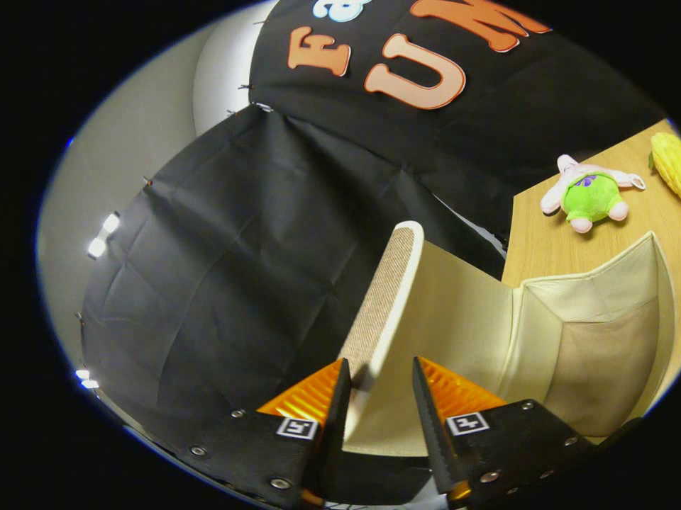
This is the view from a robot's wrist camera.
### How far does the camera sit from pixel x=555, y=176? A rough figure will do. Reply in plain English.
The depth is 40 centimetres.

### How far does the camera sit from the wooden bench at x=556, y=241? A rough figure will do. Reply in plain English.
The depth is 34 centimetres.

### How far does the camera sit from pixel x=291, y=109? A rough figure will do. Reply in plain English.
The depth is 94 centimetres.

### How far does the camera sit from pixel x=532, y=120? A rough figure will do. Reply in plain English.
The depth is 38 centimetres.

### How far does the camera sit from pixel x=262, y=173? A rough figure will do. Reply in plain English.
The depth is 85 centimetres.

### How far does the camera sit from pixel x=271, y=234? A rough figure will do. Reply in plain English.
The depth is 76 centimetres.

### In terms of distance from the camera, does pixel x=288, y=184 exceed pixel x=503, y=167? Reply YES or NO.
YES

